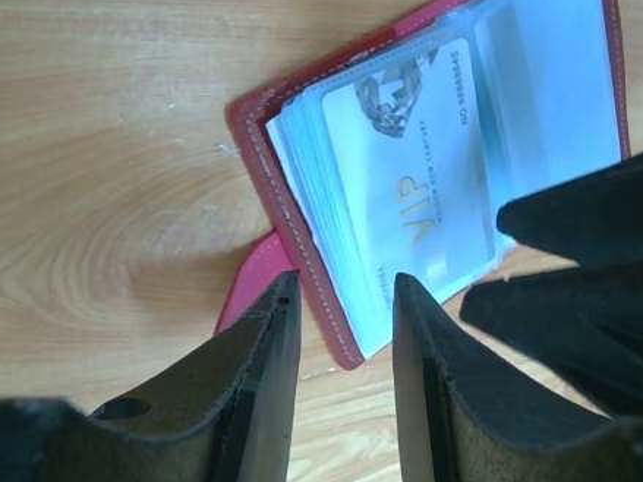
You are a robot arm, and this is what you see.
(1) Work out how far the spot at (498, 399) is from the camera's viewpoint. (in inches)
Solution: About 3.1 inches from the camera.
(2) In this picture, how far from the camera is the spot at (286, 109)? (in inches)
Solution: Looks like 6.9 inches.
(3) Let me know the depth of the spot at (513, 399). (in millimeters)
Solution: Looks like 78 millimeters.
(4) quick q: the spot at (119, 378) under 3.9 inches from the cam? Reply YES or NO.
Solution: NO
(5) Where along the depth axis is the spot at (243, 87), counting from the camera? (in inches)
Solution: Somewhere near 6.9 inches.
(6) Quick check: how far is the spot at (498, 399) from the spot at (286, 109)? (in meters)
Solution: About 0.117 meters, straight-line.
